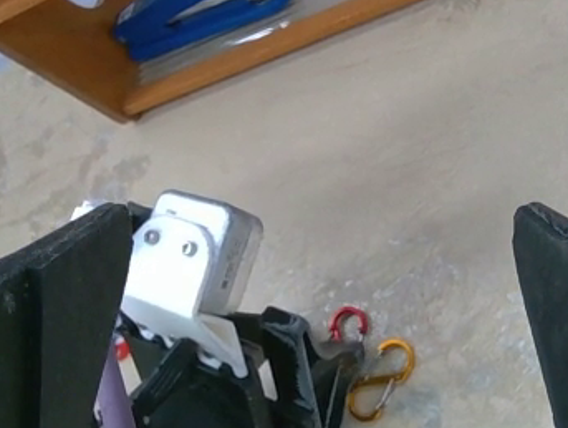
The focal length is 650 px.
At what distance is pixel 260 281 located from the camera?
0.443 meters

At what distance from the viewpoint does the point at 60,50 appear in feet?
1.555

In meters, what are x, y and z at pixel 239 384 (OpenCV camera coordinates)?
(-0.018, 0.070, 0.279)

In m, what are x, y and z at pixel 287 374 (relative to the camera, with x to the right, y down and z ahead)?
(0.002, 0.069, 0.293)

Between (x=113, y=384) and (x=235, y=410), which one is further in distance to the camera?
(x=235, y=410)

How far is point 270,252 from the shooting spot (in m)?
0.446

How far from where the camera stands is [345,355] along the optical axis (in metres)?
0.364

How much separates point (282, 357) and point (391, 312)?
4.84 inches

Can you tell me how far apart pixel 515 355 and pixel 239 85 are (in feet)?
0.925

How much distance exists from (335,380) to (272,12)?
0.285 m

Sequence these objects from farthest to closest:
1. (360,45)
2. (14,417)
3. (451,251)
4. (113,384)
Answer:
(360,45)
(451,251)
(113,384)
(14,417)

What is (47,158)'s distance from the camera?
0.582 meters

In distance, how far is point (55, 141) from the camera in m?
0.585

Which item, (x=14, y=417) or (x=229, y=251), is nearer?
(x=14, y=417)

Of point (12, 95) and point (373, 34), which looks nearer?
point (373, 34)

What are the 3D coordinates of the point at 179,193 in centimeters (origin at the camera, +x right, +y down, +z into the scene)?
(-4.1, -0.9, 26.3)

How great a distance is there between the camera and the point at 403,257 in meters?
0.400

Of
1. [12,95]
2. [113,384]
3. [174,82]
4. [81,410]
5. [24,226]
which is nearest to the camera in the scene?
[81,410]

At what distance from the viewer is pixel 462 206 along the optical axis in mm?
391

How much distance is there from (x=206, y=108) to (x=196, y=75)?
0.029 metres

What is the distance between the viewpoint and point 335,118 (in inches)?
17.84

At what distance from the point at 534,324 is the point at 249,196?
0.341 meters

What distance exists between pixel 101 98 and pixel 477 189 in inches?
11.55
